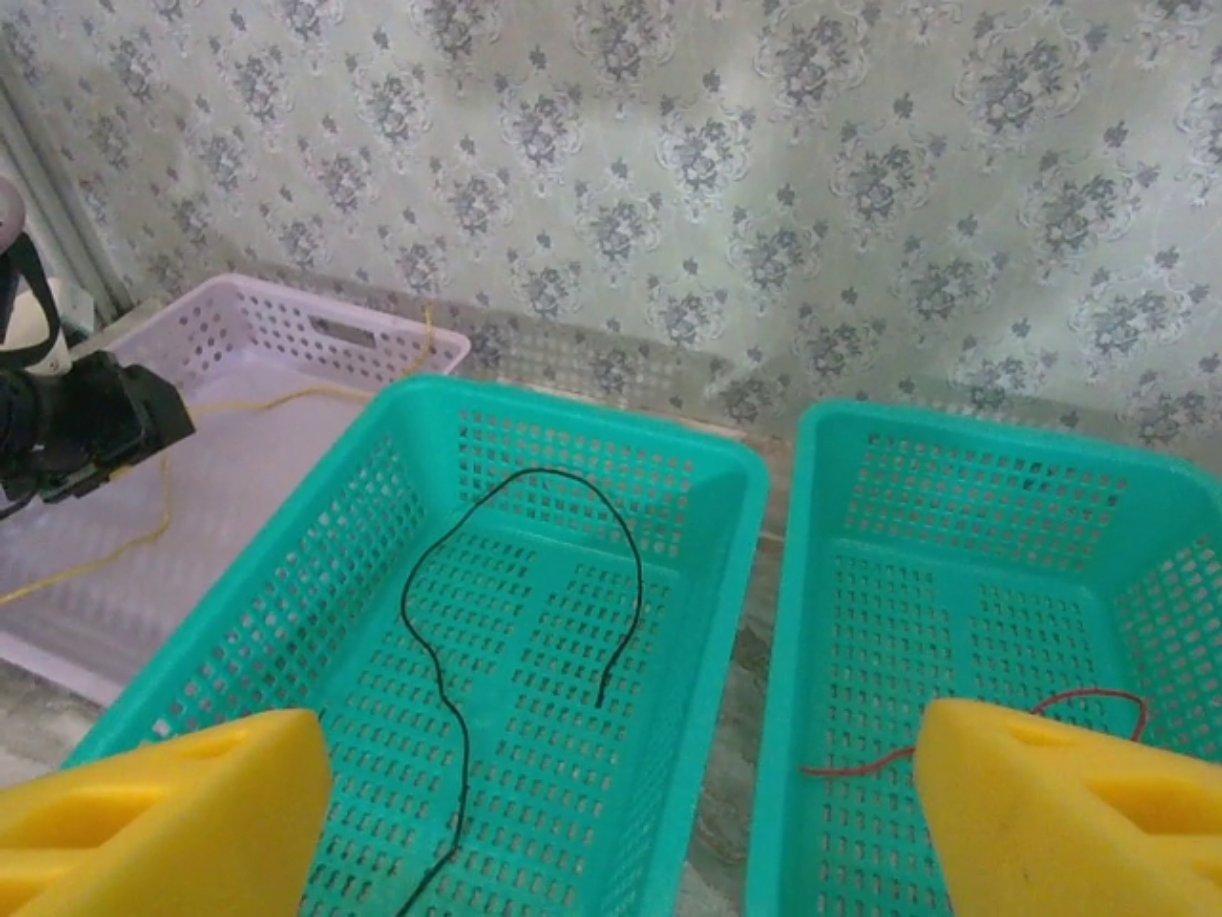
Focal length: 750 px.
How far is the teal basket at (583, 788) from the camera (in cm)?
37.1
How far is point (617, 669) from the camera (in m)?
0.467
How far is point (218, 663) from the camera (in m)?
0.375
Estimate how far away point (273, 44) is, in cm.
53.4
